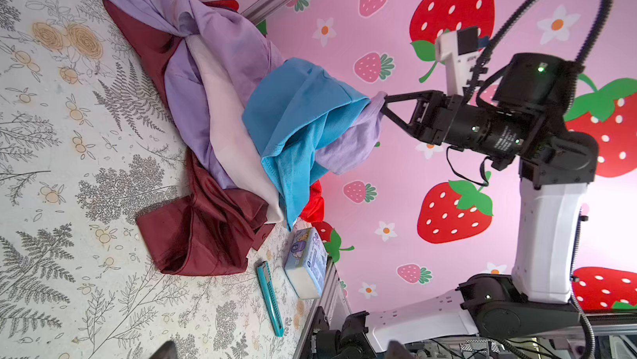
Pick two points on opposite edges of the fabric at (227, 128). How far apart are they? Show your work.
True size ≈ 24.9 cm
Opposite edges: (190, 35), (254, 193)
Size in the image = √((254 - 190)² + (193 - 35)²) = 170 px
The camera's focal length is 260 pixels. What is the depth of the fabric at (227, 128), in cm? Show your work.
Depth = focal length · true size / size in the image = 260 · 24.9 / 170 = 38.1 cm
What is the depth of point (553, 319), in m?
0.38
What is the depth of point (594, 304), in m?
0.65
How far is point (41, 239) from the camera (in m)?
0.24
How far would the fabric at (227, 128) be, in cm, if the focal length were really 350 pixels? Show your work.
Depth = focal length · true size / size in the image = 350 · 24.9 / 170 = 51.3 cm
